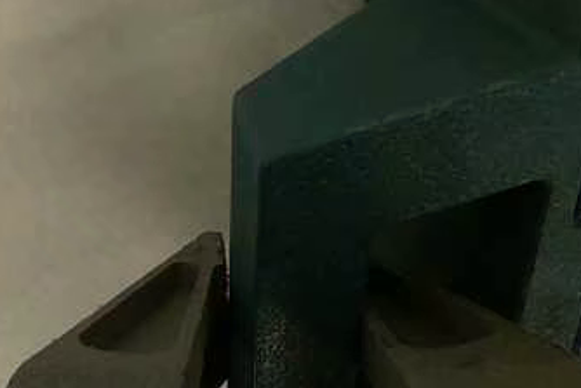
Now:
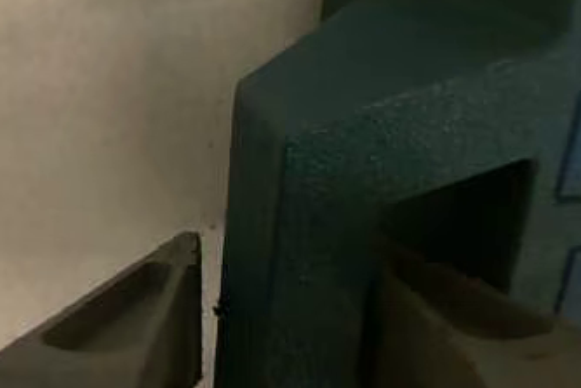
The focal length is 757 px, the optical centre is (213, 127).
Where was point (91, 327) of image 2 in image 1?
on the gripper
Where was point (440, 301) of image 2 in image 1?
on the gripper
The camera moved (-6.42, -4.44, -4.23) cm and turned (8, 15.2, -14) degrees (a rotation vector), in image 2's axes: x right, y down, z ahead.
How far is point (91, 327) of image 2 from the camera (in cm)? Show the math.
Match in image 1: it moves with the camera, so can't triangulate
Depth ~ 9.5 cm
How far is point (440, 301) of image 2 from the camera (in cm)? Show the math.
Match in image 1: it moves with the camera, so can't triangulate
Depth ~ 10.1 cm
